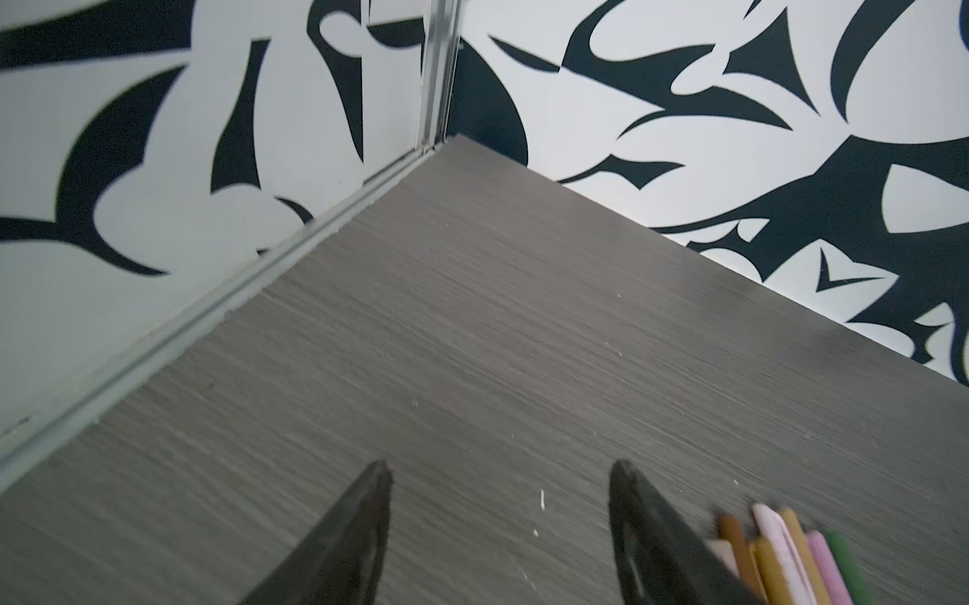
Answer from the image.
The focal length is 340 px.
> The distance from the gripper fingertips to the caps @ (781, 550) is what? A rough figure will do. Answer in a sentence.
The gap is 10 inches.
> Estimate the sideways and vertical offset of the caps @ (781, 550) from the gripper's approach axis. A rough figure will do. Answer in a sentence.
The gripper should go 8 inches right and 6 inches down.
